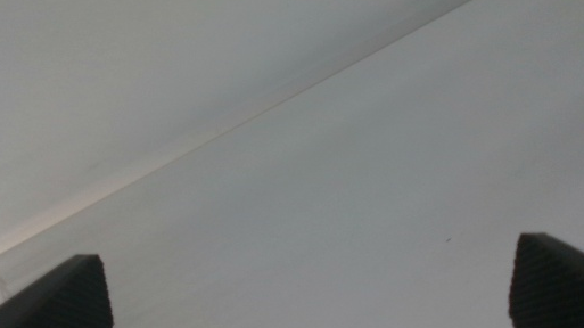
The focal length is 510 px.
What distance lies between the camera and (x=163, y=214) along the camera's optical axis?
626mm

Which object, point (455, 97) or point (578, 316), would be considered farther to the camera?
point (455, 97)

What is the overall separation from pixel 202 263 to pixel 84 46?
0.271 metres

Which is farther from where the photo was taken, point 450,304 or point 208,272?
point 208,272

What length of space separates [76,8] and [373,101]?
36.7 centimetres

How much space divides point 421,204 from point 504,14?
1.097 ft

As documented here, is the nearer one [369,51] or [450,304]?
[450,304]

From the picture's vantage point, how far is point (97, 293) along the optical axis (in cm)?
11.4

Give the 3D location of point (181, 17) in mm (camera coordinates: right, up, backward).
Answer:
(-131, 173, -610)

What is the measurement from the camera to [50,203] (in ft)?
2.194

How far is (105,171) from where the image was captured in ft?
2.248

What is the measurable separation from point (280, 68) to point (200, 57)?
0.128 meters

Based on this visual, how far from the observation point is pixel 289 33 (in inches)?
27.78

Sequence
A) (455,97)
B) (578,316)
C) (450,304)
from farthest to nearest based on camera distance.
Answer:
(455,97), (450,304), (578,316)

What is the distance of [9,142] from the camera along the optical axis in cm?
58.5

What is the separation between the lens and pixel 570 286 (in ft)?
0.314

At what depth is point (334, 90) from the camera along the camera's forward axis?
703mm

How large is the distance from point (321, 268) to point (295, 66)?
1.068 ft

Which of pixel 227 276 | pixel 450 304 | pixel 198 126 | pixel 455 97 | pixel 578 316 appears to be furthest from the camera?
pixel 198 126

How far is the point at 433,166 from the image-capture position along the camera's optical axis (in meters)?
0.592

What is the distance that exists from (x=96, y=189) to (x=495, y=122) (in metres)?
0.517

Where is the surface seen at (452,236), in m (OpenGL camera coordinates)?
(0.166, -0.075, -0.536)

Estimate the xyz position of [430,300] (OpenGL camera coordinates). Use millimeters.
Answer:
(134, -131, -500)
